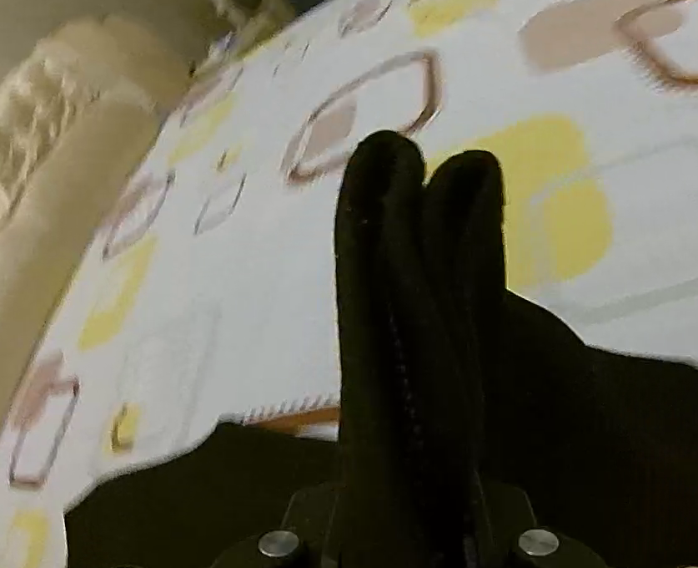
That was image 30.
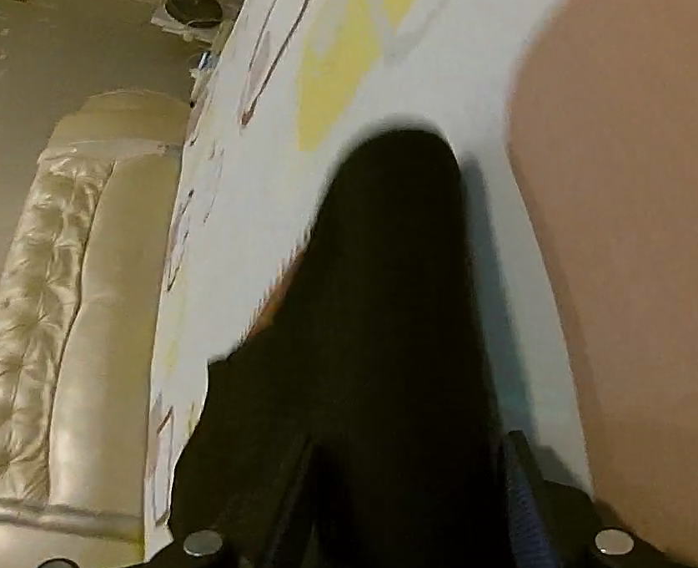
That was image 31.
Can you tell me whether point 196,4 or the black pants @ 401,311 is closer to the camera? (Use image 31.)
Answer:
The black pants @ 401,311
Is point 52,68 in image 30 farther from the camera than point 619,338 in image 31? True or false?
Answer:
True
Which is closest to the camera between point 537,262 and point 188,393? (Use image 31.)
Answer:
Point 537,262
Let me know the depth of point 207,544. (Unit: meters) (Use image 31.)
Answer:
0.075 meters
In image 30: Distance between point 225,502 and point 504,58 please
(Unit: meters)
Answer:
0.572 meters
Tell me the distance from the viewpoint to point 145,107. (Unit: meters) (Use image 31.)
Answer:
1.891 meters
